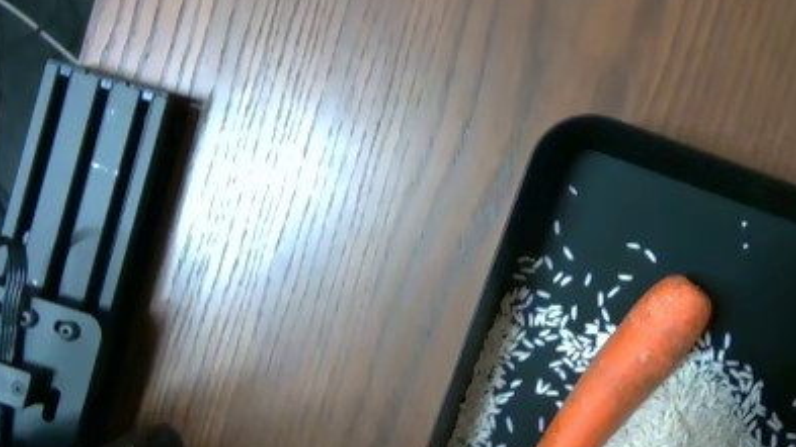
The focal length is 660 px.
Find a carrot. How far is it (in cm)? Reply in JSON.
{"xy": [651, 342], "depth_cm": 27.7}
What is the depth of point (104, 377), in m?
0.295
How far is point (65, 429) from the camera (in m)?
0.279
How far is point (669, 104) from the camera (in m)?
0.299
